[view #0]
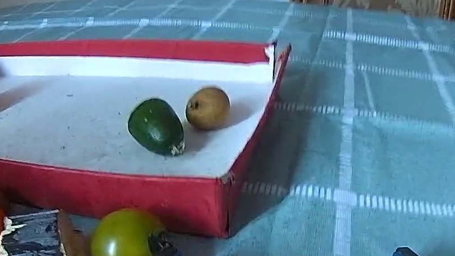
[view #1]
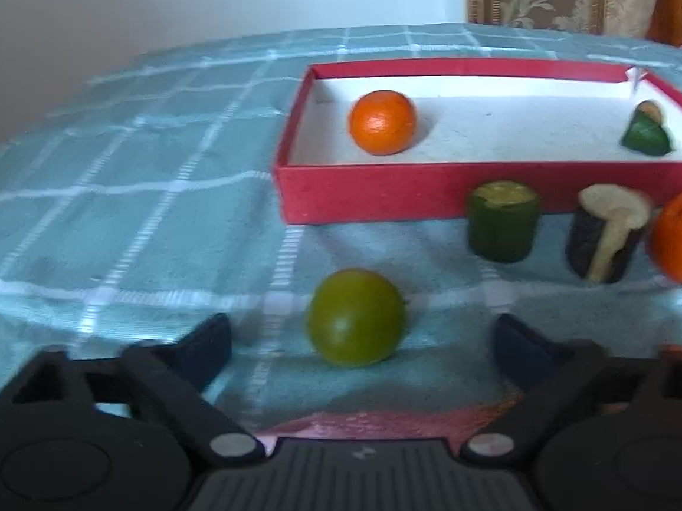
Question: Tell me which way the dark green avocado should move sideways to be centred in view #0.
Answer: right

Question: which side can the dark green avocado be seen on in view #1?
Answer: right

